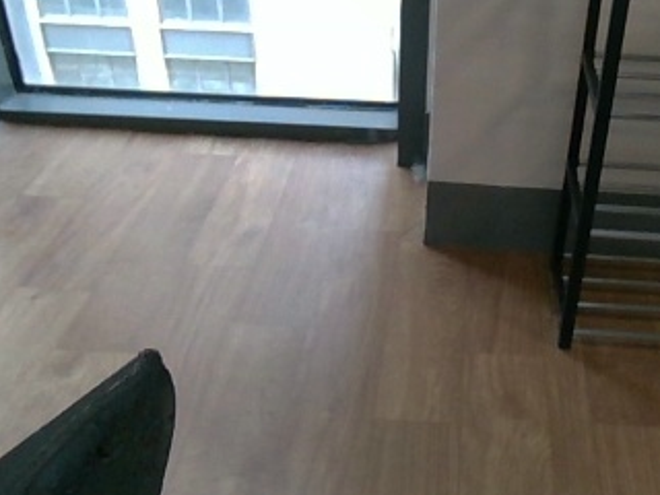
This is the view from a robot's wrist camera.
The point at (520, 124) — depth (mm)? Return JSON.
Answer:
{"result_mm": 1037}
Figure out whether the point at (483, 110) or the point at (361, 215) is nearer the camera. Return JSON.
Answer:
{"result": "point at (483, 110)"}
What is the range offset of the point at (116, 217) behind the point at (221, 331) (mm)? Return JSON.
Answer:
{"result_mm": 239}
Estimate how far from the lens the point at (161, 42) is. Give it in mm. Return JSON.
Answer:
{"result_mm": 1679}
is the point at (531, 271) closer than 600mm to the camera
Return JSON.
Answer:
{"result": false}
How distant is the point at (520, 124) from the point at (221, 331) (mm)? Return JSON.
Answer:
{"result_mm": 453}
